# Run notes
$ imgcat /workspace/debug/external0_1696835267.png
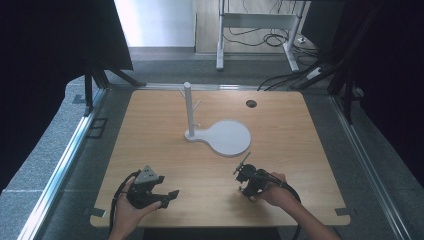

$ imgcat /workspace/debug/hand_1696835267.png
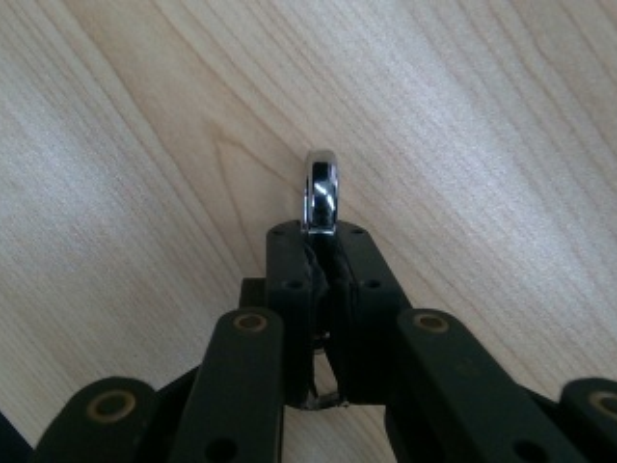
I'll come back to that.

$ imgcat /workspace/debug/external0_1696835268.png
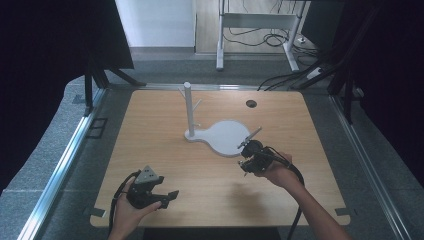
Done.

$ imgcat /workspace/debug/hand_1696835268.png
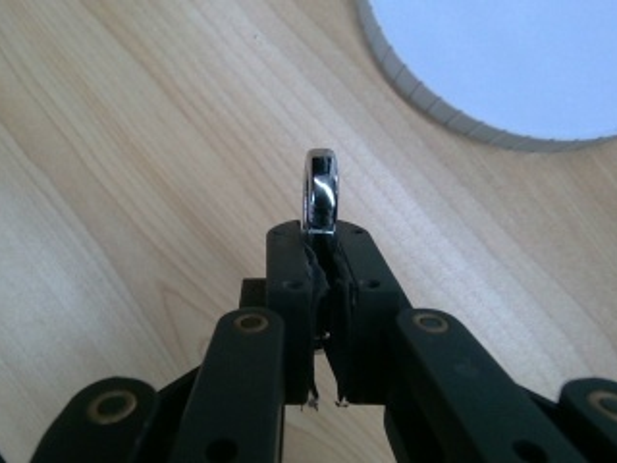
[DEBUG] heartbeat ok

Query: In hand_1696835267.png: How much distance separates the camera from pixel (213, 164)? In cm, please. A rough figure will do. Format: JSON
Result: {"result_cm": 11}
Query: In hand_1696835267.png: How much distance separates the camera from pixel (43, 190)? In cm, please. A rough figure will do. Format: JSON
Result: {"result_cm": 11}
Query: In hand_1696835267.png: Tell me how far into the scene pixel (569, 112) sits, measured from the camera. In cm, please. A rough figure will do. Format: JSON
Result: {"result_cm": 11}
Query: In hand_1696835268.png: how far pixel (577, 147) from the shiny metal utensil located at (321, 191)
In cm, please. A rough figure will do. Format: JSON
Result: {"result_cm": 15}
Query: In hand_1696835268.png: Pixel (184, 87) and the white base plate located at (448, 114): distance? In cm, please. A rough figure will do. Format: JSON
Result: {"result_cm": 12}
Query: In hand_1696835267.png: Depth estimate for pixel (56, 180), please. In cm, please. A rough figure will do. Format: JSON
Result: {"result_cm": 11}
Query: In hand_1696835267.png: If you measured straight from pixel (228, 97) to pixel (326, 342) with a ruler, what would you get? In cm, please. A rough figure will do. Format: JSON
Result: {"result_cm": 6}
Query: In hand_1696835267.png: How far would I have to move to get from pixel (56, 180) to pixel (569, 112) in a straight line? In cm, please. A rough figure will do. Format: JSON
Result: {"result_cm": 13}
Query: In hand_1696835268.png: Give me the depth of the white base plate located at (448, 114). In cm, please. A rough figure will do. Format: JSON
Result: {"result_cm": 19}
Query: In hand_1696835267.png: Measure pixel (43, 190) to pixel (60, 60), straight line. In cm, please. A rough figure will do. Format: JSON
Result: {"result_cm": 3}
